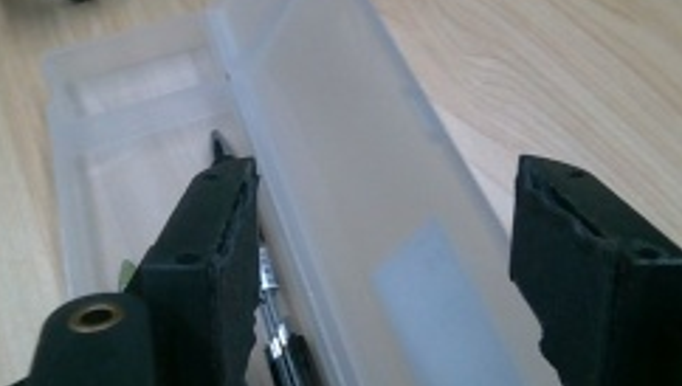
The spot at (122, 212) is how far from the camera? 0.233 m.
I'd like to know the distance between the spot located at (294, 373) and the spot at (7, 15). 0.224 m.
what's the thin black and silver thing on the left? it looks like a pen.
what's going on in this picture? a gripper's two black jaws are held over an open, see-through plastic case with a pen or something like it inside, on a wooden surface.
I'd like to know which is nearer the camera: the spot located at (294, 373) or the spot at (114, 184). The spot located at (294, 373).
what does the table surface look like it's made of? light-coloured wood
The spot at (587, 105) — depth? 0.257 m.
